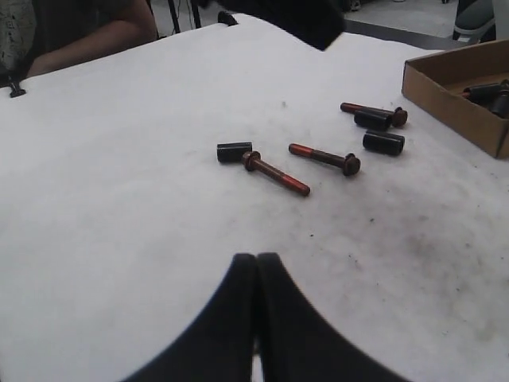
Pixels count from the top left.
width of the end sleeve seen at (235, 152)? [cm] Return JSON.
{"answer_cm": 2.0}
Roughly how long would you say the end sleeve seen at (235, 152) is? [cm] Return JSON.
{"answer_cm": 3.4}
